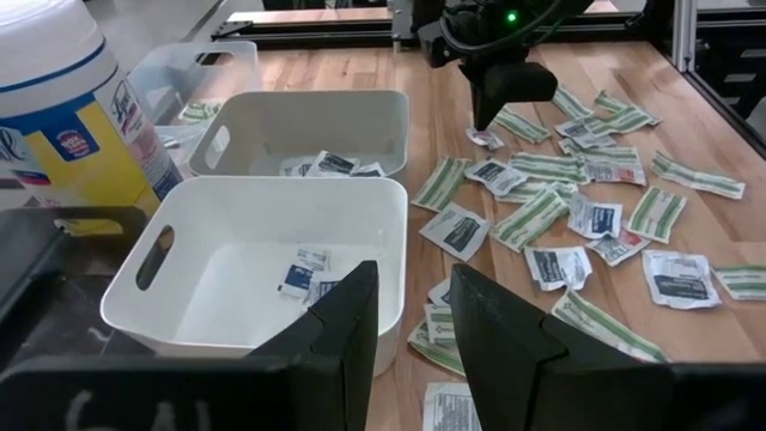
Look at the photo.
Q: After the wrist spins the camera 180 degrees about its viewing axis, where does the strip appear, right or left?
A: left
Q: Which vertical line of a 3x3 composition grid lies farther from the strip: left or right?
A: left
